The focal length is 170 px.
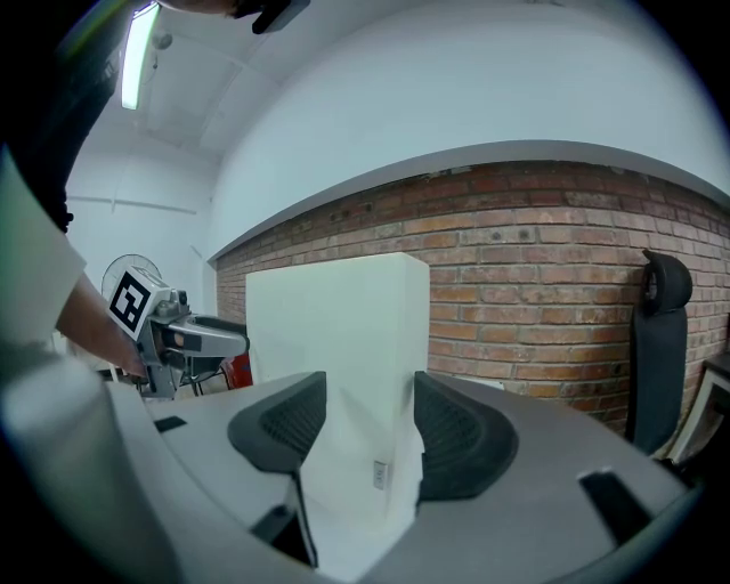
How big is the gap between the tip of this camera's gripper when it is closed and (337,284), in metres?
0.058

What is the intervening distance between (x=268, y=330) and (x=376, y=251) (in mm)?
557

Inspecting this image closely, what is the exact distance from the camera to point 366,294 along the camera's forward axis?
0.105 meters

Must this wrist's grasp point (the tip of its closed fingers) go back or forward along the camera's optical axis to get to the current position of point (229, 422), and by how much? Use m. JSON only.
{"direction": "back", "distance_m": 0.064}

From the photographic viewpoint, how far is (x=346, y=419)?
4.27 inches

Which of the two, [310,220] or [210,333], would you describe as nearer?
[210,333]

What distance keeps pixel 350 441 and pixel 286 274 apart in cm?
14.5

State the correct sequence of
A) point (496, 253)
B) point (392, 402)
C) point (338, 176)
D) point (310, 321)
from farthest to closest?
point (338, 176) → point (496, 253) → point (310, 321) → point (392, 402)

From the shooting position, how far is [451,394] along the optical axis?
0.073 m

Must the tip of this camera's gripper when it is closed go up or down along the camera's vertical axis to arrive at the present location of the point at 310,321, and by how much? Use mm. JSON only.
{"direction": "up", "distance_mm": 30}

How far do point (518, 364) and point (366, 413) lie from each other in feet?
1.855

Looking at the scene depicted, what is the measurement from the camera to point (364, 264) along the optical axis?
0.107 meters

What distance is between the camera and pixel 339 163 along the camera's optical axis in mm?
564

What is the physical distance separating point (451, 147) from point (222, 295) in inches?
100.20

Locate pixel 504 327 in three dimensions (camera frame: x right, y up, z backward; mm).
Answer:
(412, -113, -426)

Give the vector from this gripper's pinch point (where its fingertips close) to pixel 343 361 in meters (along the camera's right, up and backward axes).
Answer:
(-0.008, 0.006, -0.003)

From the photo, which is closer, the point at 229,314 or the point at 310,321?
the point at 310,321

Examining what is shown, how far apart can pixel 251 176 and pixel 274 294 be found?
1.457m

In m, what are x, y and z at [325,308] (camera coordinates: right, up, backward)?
(-0.028, -0.013, -0.115)

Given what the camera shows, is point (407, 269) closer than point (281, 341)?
Yes

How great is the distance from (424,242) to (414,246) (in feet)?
0.127

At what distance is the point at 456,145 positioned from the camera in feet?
1.158

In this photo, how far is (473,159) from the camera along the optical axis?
1.262ft

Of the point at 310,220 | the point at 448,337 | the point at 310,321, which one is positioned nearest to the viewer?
the point at 310,321

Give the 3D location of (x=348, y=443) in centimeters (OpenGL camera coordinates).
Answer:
(-1.4, -12.1, -10.9)

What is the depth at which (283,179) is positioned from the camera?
0.765 metres

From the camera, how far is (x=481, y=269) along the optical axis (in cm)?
46.2
